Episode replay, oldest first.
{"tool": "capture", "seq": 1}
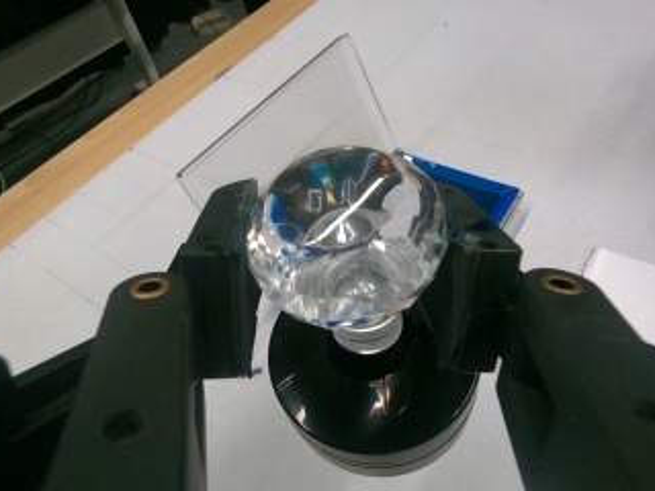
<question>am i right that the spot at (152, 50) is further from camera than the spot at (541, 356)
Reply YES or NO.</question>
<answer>YES</answer>
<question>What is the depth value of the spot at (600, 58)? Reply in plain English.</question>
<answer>I'd say 366 millimeters.</answer>
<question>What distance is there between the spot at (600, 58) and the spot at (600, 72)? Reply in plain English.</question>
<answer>My estimate is 21 millimeters.</answer>
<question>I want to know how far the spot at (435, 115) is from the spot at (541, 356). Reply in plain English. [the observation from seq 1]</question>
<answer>Around 310 millimeters.</answer>
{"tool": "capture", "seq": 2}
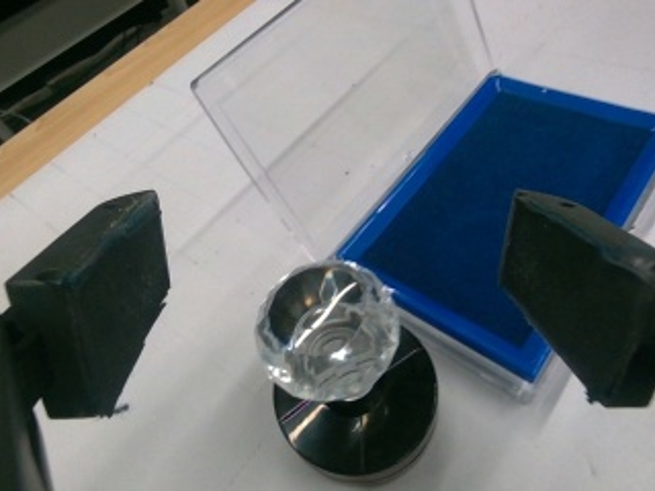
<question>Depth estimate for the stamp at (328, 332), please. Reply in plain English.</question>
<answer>It's roughly 101 millimeters from the lens.</answer>
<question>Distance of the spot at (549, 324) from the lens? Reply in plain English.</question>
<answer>Estimated at 90 millimeters.</answer>
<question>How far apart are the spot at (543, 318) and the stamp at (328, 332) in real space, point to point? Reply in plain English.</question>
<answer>approx 45 millimeters</answer>
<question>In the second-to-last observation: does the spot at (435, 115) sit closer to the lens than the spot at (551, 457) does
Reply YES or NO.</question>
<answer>NO</answer>
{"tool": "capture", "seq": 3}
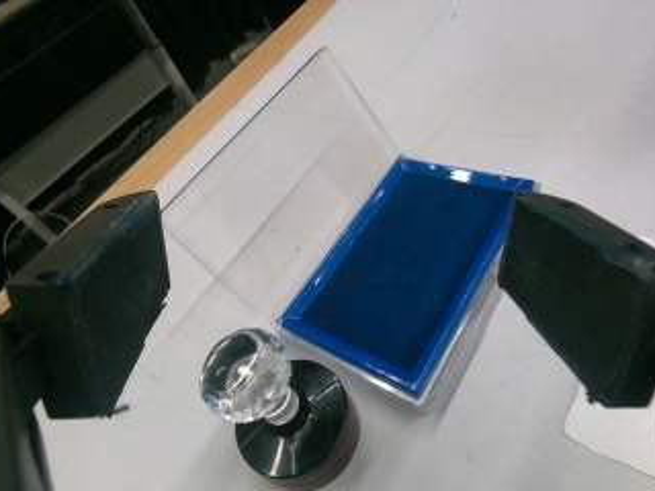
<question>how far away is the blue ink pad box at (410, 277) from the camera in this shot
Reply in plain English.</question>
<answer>It's about 228 millimeters away.</answer>
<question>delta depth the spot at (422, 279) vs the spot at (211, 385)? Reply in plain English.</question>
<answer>By about 69 millimeters.</answer>
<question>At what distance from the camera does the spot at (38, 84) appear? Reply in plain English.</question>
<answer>It's roughly 1455 millimeters from the lens.</answer>
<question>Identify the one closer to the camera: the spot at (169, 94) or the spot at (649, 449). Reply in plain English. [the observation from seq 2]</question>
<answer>That would be the spot at (649, 449).</answer>
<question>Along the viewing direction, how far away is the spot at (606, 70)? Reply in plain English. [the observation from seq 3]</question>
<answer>I'd estimate 301 millimeters.</answer>
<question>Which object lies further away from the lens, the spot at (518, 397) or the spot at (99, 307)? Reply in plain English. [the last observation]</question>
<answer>Farther: the spot at (518, 397)</answer>
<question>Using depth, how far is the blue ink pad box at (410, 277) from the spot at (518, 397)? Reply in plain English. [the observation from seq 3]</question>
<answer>Best guess: 73 millimeters.</answer>
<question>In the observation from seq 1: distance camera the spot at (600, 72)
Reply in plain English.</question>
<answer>Maybe 355 millimeters.</answer>
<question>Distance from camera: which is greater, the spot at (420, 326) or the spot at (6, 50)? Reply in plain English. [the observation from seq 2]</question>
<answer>I think the spot at (6, 50).</answer>
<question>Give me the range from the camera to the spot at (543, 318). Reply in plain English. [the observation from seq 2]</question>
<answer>Its depth is about 92 millimeters.</answer>
